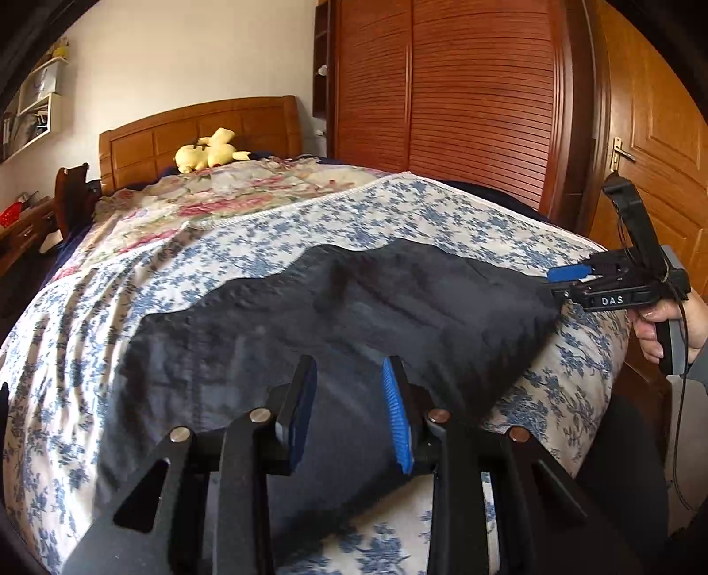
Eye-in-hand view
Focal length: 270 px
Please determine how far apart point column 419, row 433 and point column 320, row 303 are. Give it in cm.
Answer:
21.5 centimeters
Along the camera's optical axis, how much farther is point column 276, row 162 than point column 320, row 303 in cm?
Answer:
117.3 centimeters
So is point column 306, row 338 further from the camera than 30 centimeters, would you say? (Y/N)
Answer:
N
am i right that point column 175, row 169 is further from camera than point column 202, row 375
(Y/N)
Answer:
Y
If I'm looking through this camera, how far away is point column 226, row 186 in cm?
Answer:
116.3 centimeters
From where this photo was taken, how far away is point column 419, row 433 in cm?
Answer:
6.9 centimeters
